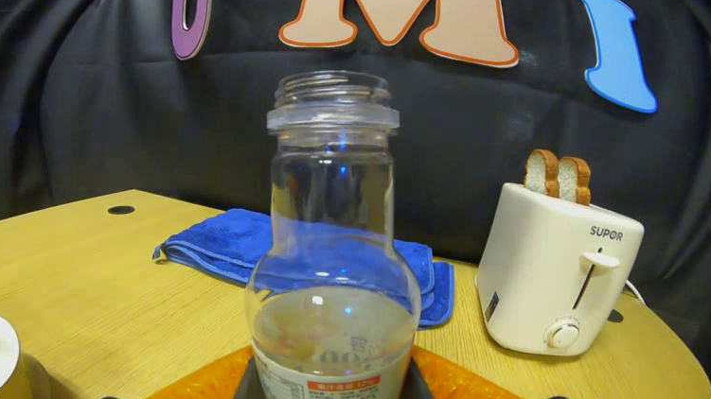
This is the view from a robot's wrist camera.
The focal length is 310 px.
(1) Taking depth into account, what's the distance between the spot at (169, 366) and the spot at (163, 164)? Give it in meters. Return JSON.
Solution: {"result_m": 0.56}
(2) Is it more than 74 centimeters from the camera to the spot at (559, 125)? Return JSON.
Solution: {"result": false}
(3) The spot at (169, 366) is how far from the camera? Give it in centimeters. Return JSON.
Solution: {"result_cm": 16}
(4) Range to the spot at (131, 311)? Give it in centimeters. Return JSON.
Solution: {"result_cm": 21}
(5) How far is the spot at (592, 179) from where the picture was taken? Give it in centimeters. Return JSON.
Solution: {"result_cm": 36}
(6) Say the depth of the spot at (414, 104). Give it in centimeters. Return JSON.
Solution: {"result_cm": 42}
